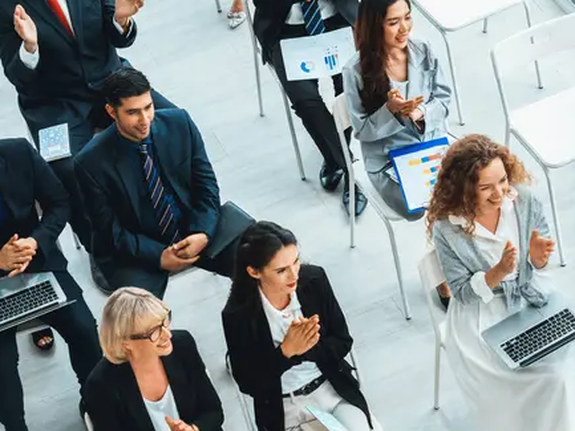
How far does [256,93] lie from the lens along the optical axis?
7.72 metres

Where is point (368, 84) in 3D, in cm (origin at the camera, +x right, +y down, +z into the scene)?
(35, -57, 616)

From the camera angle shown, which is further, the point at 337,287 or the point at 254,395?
the point at 337,287

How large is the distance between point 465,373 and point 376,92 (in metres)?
1.38

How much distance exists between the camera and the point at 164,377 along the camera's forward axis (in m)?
5.18

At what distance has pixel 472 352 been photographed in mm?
5412

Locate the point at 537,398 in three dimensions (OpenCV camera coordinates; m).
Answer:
(0.93, 0.68, 5.30)

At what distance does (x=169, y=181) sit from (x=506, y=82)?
2.28 metres

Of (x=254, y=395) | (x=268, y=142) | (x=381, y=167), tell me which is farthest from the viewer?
(x=268, y=142)

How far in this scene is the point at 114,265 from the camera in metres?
5.97

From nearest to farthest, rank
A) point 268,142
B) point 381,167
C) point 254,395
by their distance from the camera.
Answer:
point 254,395
point 381,167
point 268,142

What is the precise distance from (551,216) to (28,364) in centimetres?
252

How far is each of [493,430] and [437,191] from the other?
94 centimetres

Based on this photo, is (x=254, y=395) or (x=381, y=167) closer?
(x=254, y=395)

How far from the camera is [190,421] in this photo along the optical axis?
17.2ft

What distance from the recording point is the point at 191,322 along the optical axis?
21.4 feet

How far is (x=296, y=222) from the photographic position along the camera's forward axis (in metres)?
6.91

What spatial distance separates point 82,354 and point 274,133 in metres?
1.96

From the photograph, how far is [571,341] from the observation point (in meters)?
5.30

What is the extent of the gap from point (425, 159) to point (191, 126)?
3.32 feet

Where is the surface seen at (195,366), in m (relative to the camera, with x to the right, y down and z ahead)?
(-0.34, 0.56, 5.20)

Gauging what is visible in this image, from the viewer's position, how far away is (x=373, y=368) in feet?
20.1
